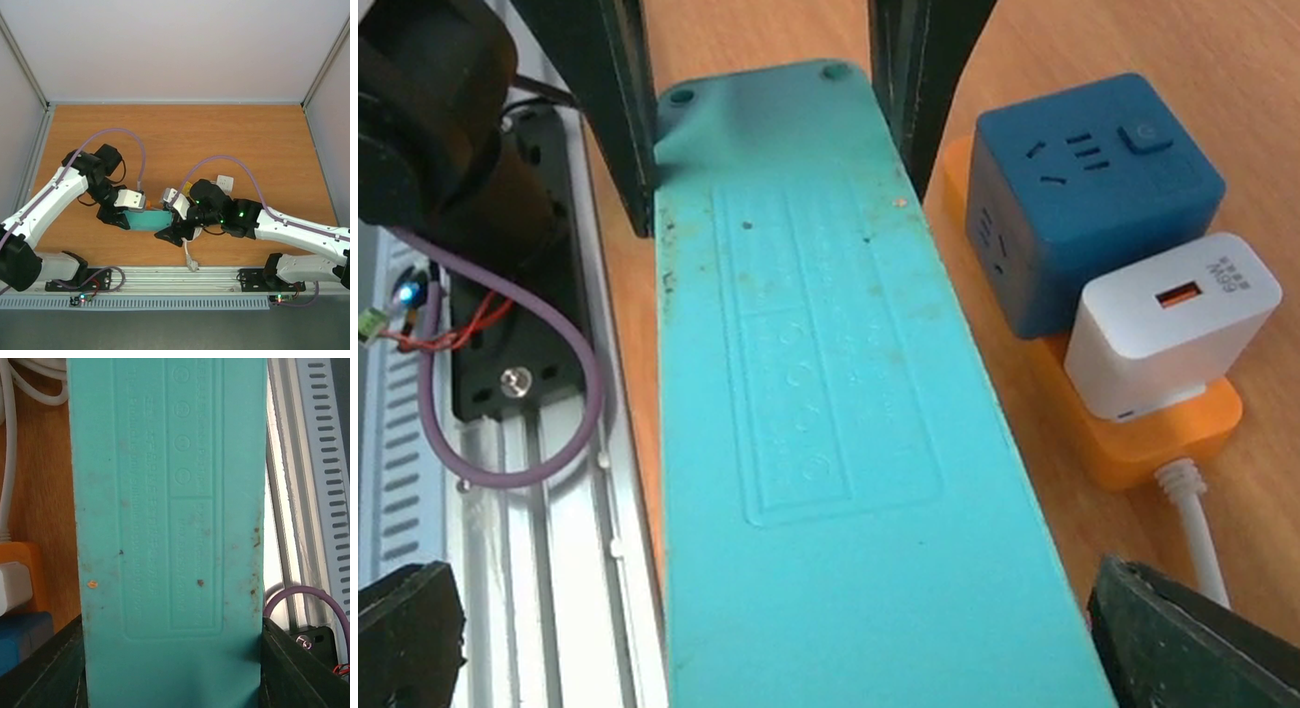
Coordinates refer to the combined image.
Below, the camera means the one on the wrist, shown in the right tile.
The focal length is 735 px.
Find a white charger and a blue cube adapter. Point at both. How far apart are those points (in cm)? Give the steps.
White charger: pixel (1173, 320), depth ~ 20.8 cm
Blue cube adapter: pixel (1092, 200), depth ~ 22.0 cm
Offset in the image plane ~ 4.1 cm
Depth offset = 22.0 - 20.8 = 1.2 cm
Total distance = sqrt(offset in the image plane**2 + depth offset**2) = sqrt(4.1**2 + 1.2**2) = 4.3 cm
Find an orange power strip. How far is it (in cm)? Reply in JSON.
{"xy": [1146, 423], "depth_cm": 24.5}
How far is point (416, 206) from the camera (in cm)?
29.5
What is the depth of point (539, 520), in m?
0.314
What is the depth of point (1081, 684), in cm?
7.7
